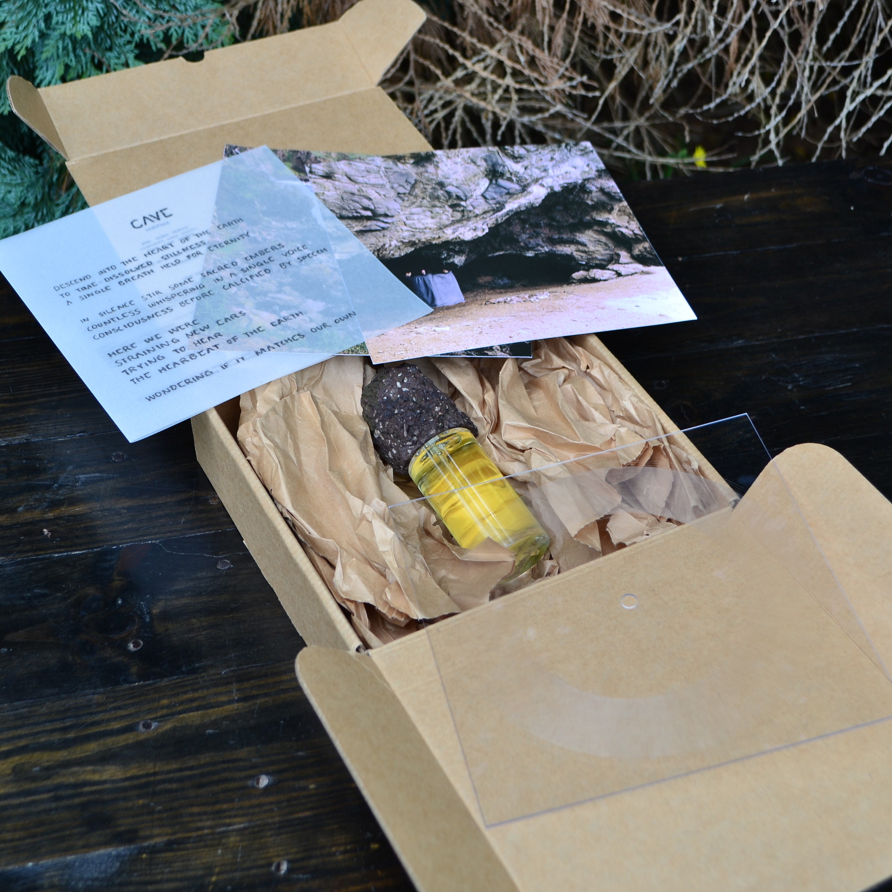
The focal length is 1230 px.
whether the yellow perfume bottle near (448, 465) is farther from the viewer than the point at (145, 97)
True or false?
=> False
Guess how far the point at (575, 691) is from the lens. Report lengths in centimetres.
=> 32.5 centimetres
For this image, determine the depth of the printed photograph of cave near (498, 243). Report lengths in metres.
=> 0.454 metres
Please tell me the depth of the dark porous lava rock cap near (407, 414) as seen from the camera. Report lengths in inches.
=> 15.4 inches
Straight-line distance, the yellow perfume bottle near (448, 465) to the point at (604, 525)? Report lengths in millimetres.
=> 52 millimetres
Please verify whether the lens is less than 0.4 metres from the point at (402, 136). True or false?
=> False
